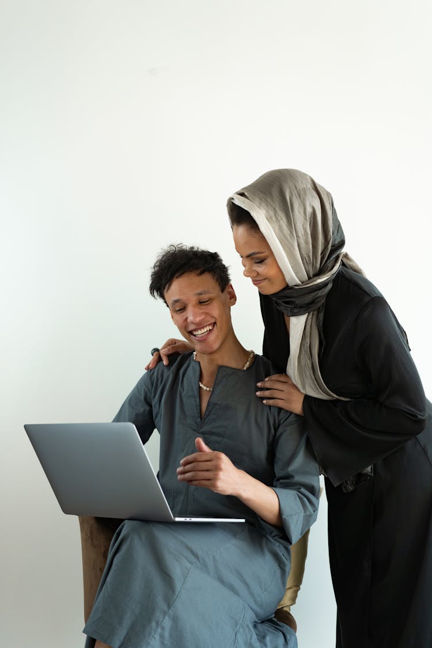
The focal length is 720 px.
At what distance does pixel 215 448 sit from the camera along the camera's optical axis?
1.90 m

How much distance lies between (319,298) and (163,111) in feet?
3.65

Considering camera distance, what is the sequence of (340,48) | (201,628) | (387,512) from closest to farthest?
(201,628)
(387,512)
(340,48)

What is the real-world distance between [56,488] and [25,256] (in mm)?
1045

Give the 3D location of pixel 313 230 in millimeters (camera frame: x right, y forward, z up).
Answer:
(229, 1700, 221)

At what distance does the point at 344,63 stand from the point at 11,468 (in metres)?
1.86

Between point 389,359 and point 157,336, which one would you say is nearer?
point 389,359

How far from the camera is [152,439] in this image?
8.46 ft

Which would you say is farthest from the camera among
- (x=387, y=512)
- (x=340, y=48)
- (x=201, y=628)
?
(x=340, y=48)

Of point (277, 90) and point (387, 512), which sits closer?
point (387, 512)

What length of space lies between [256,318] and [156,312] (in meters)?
0.36

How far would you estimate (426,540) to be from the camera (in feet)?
5.77

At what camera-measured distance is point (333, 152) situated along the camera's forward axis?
2520 mm

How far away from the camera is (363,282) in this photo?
1765 mm

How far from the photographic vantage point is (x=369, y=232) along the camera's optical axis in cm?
251

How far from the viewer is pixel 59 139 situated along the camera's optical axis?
2.54 meters

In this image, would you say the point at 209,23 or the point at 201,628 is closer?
the point at 201,628

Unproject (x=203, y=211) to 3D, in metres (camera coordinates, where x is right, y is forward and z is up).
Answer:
(-0.04, 2.51, 0.39)

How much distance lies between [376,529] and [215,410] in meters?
0.51

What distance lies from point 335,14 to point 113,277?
3.95ft

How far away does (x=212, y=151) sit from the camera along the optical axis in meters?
2.52

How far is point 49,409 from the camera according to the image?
257 centimetres

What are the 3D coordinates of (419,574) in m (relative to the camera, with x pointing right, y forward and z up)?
(0.50, 1.76, -0.61)
